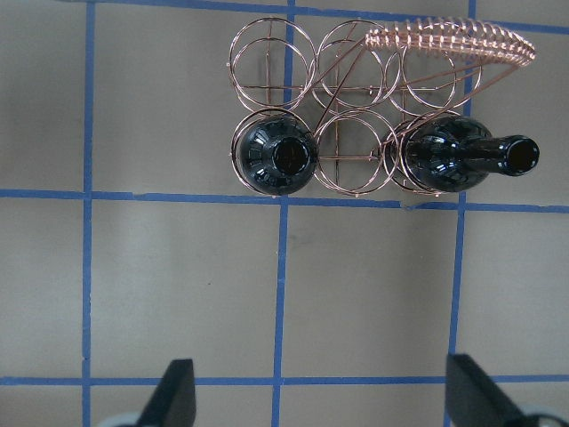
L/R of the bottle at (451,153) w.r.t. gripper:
Right.
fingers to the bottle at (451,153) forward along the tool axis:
20.8 cm.
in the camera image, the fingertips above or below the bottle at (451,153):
Below.
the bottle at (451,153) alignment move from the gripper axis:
Right: 13.2 cm / up: 9.2 cm.
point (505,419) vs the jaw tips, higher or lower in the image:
Lower.
